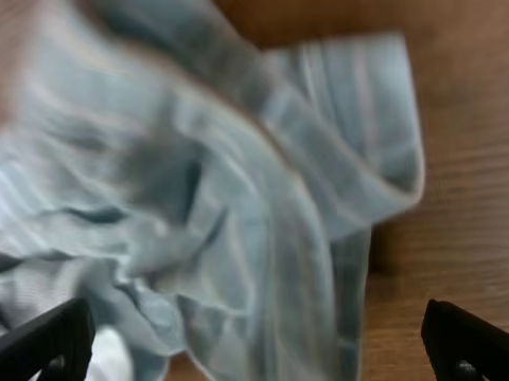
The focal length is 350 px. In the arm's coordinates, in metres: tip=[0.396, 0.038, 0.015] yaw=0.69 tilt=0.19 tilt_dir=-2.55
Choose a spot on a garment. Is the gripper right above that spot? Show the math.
Garment: at (197, 164)
Going straight down, the gripper lands at: (275, 278)
Gap right in the picture ~ -0.025 m
Gap up in the picture ~ 0.035 m
Picture right, in the arm's axes = (cos(yaw), sin(yaw)) = (cos(0.69), sin(0.69)) = (0.771, 0.637)
Picture up, in the arm's axes = (-sin(yaw), cos(yaw)) = (-0.637, 0.771)
Move = gap right * picture right + gap up * picture up = -0.025 * (0.771, 0.637) + 0.035 * (-0.637, 0.771) = (-0.042, 0.011) m
Target = tip + move = (0.396, 0.038) + (-0.042, 0.011) = (0.354, 0.049) m
Distance to move = sqrt((-0.042)**2 + 0.011**2) = 0.043 m
Lined up (within 0.02 m)? 0.043 >= 0.02, so no
